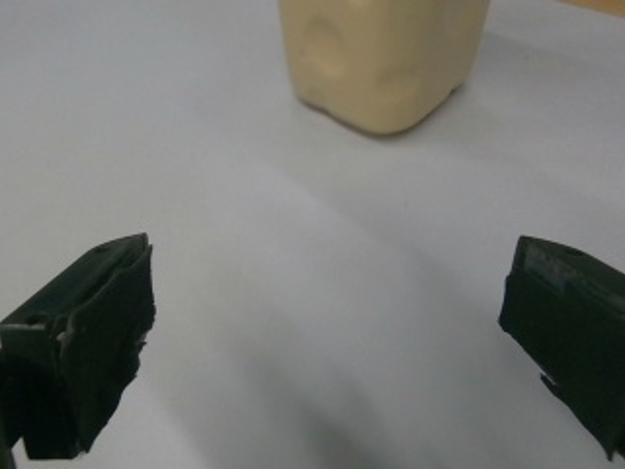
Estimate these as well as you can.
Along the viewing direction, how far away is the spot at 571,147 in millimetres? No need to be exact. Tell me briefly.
216 mm.
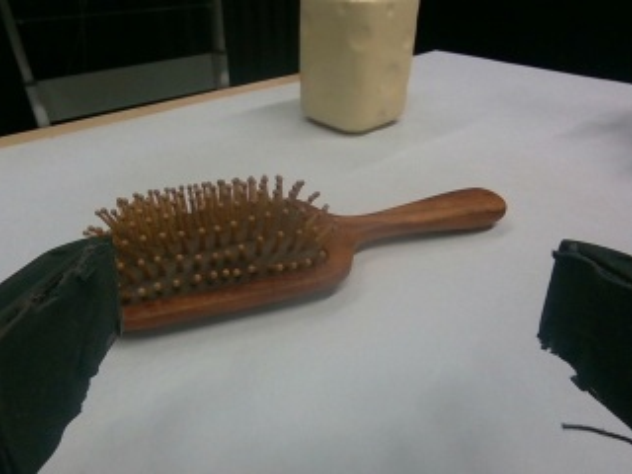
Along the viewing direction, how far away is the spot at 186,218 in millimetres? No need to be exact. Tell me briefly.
202 mm.
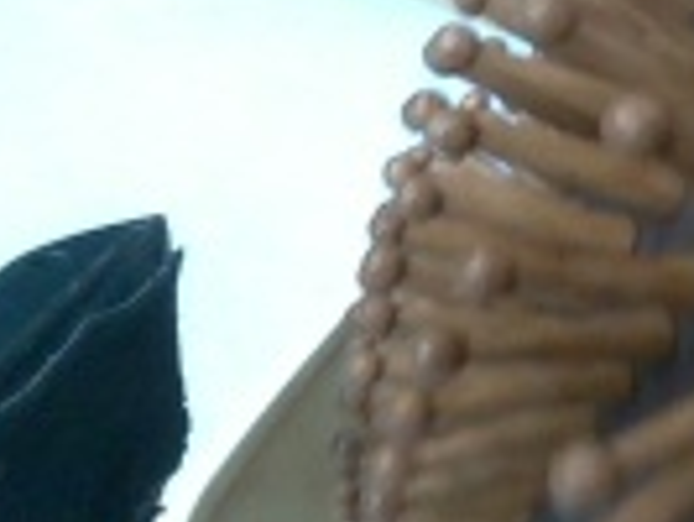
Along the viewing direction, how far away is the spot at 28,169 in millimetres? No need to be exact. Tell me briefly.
436 mm.
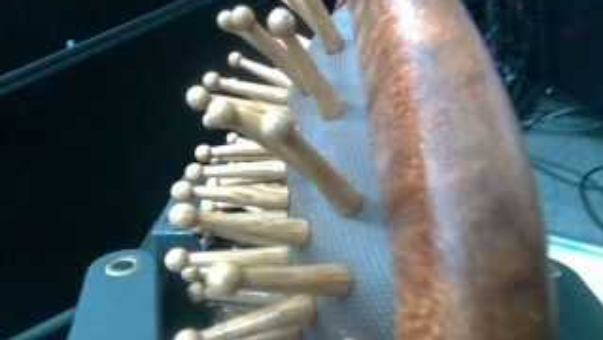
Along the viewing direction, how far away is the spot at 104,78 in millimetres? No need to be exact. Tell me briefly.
1048 mm.
